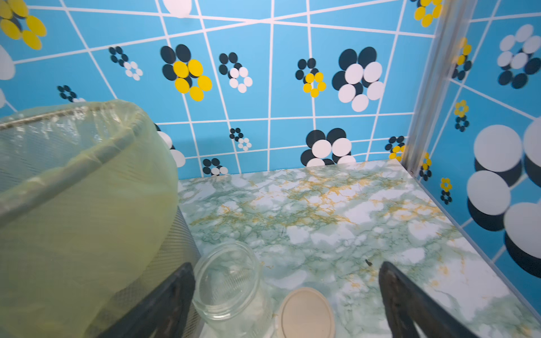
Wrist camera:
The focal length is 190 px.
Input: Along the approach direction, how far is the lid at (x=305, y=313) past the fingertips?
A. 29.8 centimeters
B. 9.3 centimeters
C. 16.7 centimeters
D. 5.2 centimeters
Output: B. 9.3 centimeters
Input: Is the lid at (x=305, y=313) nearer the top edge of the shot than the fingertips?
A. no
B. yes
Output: A. no
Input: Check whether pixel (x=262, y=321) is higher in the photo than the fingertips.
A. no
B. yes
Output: A. no
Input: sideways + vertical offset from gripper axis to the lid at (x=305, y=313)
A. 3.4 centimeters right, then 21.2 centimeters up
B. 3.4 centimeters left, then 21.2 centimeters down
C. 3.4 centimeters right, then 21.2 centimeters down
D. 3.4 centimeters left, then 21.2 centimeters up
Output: C. 3.4 centimeters right, then 21.2 centimeters down
